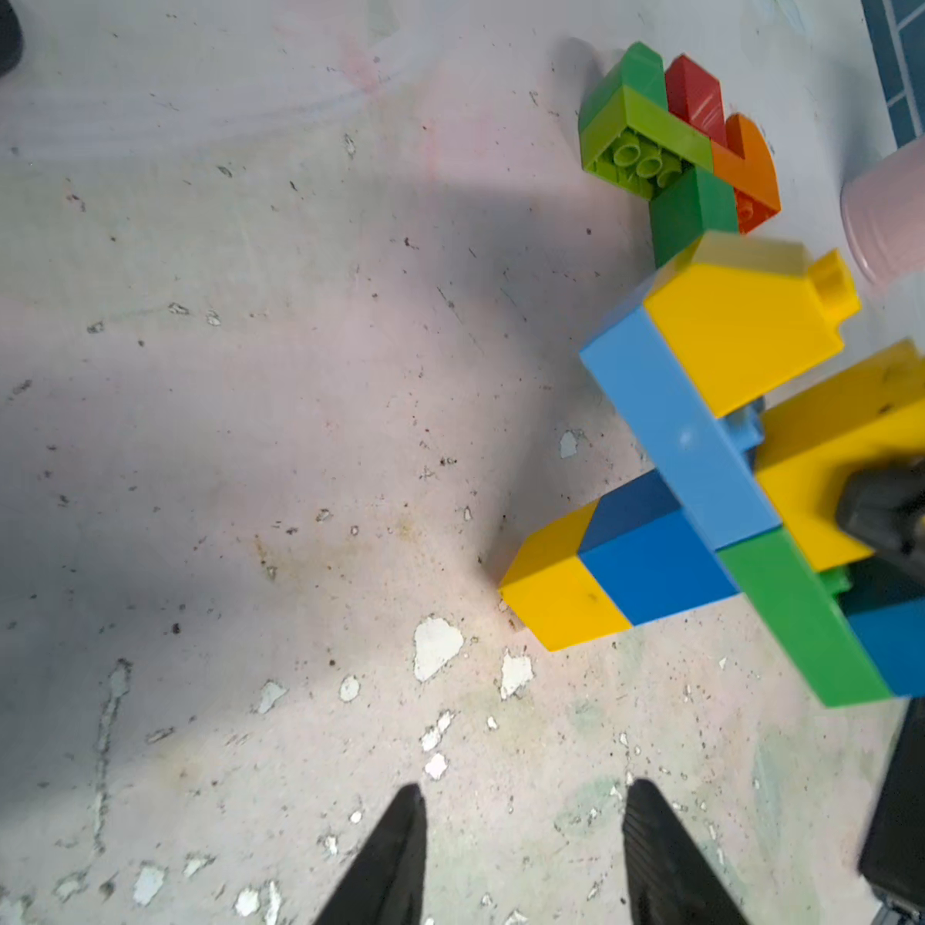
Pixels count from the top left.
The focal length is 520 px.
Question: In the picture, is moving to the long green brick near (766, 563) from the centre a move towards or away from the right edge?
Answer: towards

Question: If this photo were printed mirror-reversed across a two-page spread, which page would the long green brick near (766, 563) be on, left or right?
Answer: left

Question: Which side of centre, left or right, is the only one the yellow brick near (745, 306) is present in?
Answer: right

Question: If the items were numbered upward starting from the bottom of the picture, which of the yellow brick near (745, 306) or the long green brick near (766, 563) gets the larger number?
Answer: the yellow brick

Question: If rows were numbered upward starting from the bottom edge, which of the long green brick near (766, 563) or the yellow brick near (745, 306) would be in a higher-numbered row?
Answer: the yellow brick

